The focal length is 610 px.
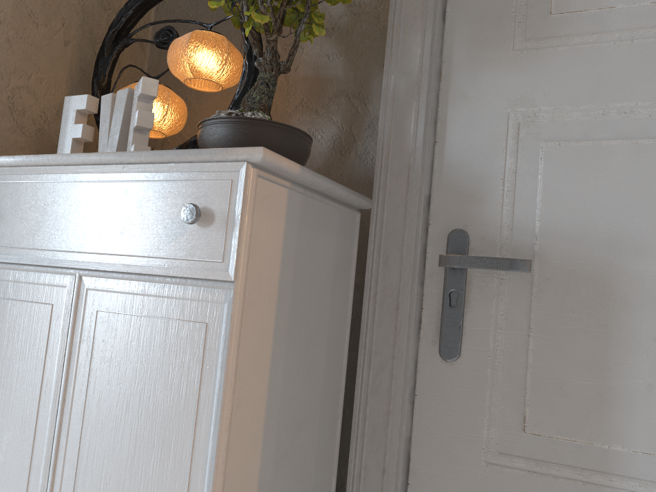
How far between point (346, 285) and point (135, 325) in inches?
14.3

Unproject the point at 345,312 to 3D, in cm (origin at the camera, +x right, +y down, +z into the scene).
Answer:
(3, 11, 106)

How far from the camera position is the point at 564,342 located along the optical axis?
37.9 inches

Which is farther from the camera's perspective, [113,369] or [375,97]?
[375,97]

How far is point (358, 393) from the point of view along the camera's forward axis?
1.07 m

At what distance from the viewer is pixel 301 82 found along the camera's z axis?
1.28 meters

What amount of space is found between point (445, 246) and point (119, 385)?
22.6 inches

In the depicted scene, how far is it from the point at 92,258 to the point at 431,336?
568mm

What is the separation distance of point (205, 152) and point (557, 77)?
61 centimetres

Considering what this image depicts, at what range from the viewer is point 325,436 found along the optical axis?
1.01 m

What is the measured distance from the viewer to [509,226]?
1.03m

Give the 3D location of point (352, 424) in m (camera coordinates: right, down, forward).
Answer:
(0.04, 0.31, 1.07)

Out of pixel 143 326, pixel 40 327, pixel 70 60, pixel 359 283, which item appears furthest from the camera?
pixel 70 60

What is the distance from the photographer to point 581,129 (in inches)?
39.2

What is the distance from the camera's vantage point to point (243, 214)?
0.79m

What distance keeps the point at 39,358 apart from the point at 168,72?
2.58 feet

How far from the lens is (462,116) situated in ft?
3.56

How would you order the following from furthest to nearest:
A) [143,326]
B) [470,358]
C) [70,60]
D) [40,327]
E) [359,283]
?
[70,60], [359,283], [470,358], [40,327], [143,326]

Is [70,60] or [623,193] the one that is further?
[70,60]

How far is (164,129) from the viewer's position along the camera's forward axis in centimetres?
122

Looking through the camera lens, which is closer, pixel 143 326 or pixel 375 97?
pixel 143 326

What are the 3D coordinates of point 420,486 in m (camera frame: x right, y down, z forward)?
(0.16, 0.41, 1.04)

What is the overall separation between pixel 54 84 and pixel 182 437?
2.77 ft
